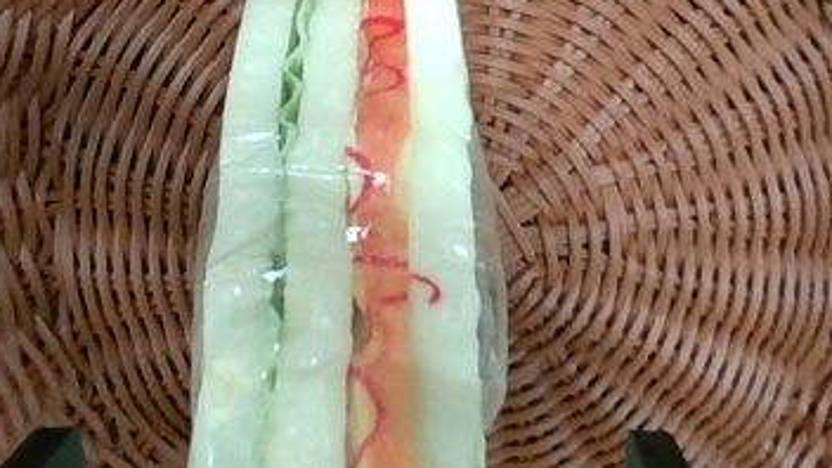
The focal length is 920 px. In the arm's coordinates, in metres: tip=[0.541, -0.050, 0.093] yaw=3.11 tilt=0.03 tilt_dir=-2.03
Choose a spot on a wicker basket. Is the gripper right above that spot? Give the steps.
Wicker basket: pixel (802, 46)
Where the gripper would land: (361, 445)
Gap right in the picture ≈ 0.111 m
Gap up in the picture ≈ 0.068 m
Picture right, in the arm's axes = (cos(yaw), sin(yaw)) = (cos(3.11), sin(3.11)) = (-1.000, 0.032)
Picture up, in the arm's axes = (-sin(yaw), cos(yaw)) = (-0.032, -1.000)
Move = gap right * picture right + gap up * picture up = 0.111 * (-1.000, 0.032) + 0.068 * (-0.032, -1.000) = (-0.113, -0.064) m
Target = tip + move = (0.541, -0.050) + (-0.113, -0.064) = (0.428, -0.114) m
Distance to move = sqrt((-0.113)^2 + (-0.064)^2) = 0.130 m
Lined up (within 0.02 m)? 0.130 >= 0.02, so no
